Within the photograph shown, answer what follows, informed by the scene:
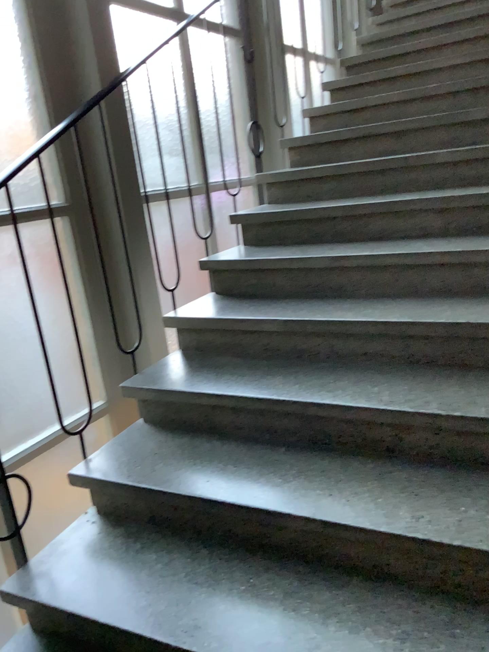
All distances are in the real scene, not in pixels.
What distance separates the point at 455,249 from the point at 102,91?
1.47 metres

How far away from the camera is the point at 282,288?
222 centimetres

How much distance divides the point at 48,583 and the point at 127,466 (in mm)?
373

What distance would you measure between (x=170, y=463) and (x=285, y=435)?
1.18 ft

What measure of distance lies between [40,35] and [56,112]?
27cm

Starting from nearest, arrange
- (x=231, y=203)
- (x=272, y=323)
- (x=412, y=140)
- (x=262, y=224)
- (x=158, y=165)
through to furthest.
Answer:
(x=272, y=323) → (x=158, y=165) → (x=262, y=224) → (x=412, y=140) → (x=231, y=203)

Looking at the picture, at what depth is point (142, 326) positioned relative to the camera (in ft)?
7.97

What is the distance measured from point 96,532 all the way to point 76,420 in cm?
72

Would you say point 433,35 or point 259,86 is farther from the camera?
point 433,35

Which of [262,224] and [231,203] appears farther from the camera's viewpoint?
[231,203]

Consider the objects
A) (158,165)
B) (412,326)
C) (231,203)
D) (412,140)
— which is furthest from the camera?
(231,203)

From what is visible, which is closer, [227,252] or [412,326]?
[412,326]

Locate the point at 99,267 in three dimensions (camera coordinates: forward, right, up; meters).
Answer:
(2.35, -0.63, 0.22)

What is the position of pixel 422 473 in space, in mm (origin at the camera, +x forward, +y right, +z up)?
(1417, 471, -407)

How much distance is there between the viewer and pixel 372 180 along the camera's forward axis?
2.54 metres

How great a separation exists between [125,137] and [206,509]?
153 centimetres

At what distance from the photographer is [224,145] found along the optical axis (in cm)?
255

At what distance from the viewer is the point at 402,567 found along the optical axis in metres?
1.26

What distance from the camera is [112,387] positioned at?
2406mm

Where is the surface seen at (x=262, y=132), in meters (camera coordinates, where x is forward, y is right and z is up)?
(2.82, 0.10, 0.98)

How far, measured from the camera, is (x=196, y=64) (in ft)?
8.11

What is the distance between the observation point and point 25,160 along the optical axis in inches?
69.5

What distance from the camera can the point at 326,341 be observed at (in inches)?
73.7
